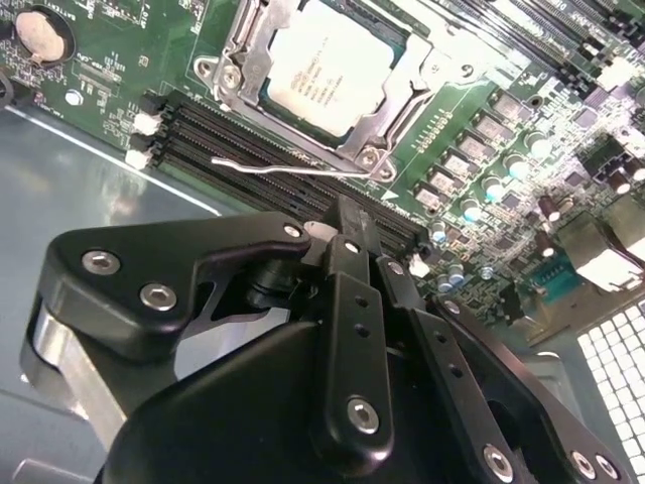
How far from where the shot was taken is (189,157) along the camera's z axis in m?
0.201

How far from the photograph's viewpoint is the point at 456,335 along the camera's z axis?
0.113 m

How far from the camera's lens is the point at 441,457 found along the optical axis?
0.233ft

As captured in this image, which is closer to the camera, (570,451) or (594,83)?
(570,451)

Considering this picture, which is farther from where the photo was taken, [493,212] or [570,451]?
[493,212]

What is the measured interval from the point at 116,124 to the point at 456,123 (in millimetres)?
163

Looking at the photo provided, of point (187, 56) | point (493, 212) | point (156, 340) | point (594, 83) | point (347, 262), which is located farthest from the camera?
point (493, 212)

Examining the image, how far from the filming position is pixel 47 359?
0.247ft

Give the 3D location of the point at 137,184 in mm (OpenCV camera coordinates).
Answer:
(-93, -28, 201)

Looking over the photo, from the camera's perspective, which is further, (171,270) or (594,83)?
(594,83)

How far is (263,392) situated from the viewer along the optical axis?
6.9 centimetres

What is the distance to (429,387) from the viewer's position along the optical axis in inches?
3.26

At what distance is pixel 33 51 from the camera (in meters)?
0.174

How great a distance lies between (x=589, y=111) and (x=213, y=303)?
0.545ft

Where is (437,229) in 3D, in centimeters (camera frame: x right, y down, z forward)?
(6.0, -0.5, 20.5)

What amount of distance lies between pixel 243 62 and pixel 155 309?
128 mm

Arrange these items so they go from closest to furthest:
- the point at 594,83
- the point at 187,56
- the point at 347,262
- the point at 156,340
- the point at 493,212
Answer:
1. the point at 156,340
2. the point at 347,262
3. the point at 594,83
4. the point at 187,56
5. the point at 493,212

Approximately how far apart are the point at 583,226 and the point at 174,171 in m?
0.204

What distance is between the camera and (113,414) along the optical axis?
0.064m

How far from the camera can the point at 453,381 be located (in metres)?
0.082

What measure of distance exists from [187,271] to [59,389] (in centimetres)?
3.4

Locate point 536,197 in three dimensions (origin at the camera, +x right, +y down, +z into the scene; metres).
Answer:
(0.104, -0.020, 0.191)

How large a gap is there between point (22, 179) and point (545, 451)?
210 millimetres
